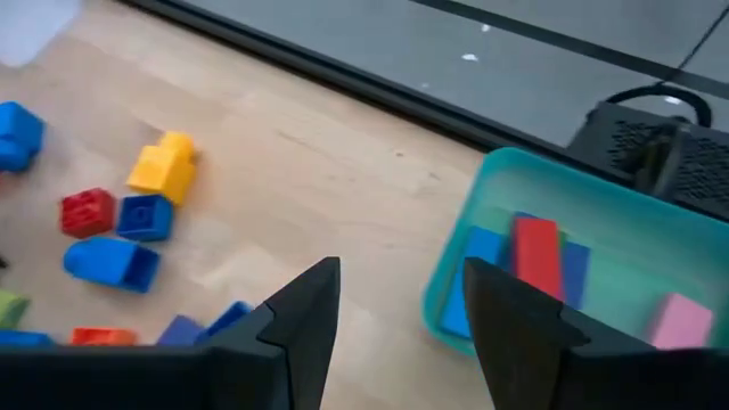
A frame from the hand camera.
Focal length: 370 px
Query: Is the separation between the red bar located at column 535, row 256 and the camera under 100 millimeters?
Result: No
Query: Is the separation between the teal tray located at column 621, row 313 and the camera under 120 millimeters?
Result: No
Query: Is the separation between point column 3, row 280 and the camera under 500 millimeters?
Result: Yes
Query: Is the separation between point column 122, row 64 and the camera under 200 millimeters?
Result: No
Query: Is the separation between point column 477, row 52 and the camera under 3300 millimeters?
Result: Yes
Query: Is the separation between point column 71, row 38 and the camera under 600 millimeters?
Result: Yes
